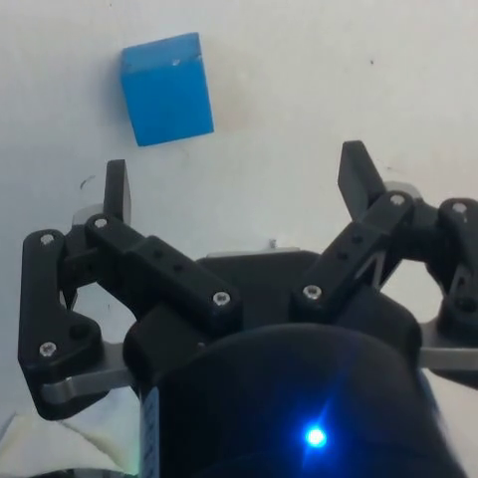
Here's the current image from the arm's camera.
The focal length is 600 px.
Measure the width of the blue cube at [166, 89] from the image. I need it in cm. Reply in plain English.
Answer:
Approximately 4.9 cm.
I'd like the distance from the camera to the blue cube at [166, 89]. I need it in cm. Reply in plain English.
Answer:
Depth: 36.2 cm.
